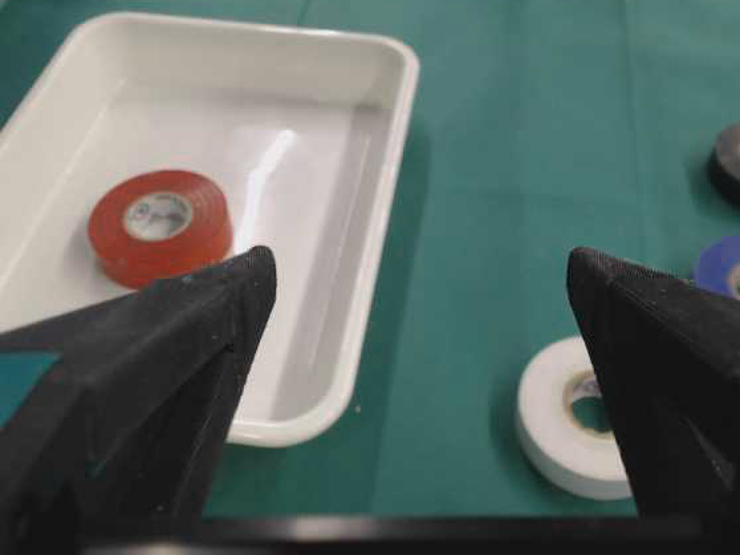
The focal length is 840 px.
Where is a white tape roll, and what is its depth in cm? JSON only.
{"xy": [578, 456], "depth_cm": 37.0}
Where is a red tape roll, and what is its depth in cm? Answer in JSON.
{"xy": [157, 226], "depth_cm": 45.2}
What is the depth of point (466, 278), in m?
0.461
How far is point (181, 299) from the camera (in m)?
0.127
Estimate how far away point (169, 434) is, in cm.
13.3
